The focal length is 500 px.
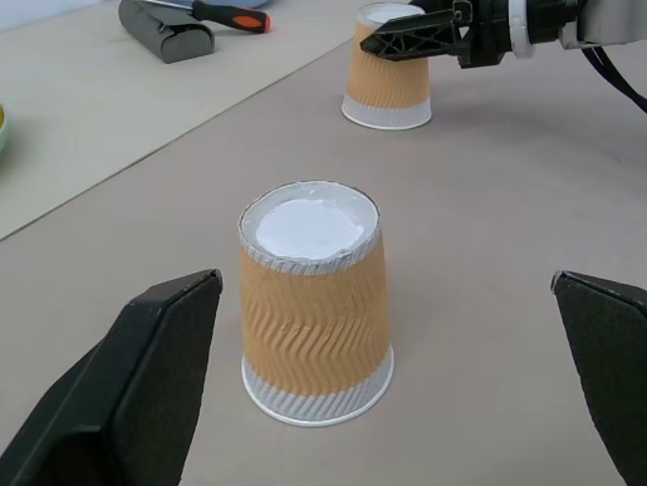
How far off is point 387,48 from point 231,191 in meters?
0.16

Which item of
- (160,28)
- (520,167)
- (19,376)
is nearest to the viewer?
(19,376)

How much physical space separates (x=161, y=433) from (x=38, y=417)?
0.02 m

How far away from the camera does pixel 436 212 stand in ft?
1.05

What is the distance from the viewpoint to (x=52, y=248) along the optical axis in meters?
0.30

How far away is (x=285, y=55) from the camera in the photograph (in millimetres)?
551

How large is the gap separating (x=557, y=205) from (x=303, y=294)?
227 mm

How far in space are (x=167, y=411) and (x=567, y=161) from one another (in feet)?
1.21

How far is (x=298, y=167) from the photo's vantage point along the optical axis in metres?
0.37

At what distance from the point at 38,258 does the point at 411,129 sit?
28.3 centimetres

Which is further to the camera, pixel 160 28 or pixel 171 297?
pixel 160 28

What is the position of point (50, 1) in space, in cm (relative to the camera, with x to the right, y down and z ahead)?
(-35.6, -31.6, 67.3)

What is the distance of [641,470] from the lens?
72 mm

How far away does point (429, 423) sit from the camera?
0.679 feet

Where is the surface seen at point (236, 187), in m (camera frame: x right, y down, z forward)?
(-0.060, -0.038, 0.349)

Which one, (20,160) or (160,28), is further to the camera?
(160,28)

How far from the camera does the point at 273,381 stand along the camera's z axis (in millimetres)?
196

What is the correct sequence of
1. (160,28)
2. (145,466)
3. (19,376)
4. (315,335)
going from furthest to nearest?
(160,28) > (19,376) > (315,335) > (145,466)

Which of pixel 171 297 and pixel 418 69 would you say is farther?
pixel 418 69

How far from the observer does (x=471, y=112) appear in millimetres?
434

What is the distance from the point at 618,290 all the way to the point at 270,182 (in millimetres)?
291

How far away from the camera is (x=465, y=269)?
27.8cm

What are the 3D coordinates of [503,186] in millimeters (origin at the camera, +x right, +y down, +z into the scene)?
(125, -39, 342)
